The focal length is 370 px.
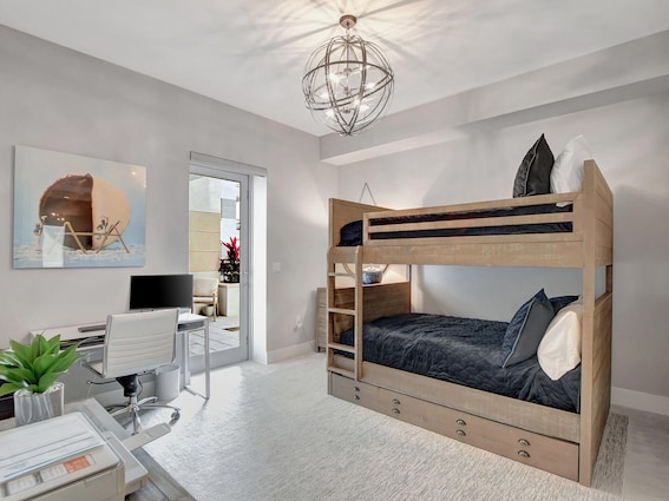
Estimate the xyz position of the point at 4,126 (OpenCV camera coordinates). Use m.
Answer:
(-2.31, -0.87, 2.64)

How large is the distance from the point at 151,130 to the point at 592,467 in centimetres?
408

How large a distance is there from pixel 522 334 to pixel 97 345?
280 cm

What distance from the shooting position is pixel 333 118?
2876 mm

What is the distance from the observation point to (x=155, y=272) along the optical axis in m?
3.37

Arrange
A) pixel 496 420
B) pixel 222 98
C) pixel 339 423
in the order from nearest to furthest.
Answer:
pixel 496 420, pixel 339 423, pixel 222 98

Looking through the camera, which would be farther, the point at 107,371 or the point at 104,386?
the point at 104,386

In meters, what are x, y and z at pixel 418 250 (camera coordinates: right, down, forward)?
(0.63, 0.00, 2.78)

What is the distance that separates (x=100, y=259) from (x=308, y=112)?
2465 millimetres

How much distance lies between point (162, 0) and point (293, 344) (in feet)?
11.6

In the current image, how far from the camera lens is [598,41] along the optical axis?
2656mm

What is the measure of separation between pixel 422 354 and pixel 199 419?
1.76 m

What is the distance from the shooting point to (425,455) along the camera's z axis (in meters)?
2.31

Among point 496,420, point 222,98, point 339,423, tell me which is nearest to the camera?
point 496,420

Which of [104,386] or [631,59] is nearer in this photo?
[631,59]

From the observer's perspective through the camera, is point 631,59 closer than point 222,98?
Yes

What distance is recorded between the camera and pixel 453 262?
2590 mm

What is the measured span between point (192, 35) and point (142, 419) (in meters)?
2.87

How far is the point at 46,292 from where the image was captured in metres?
2.81

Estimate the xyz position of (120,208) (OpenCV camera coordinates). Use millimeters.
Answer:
(-1790, -356, 3155)

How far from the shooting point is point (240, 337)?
14.3ft

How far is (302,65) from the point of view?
10.0ft

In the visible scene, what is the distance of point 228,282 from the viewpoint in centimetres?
424
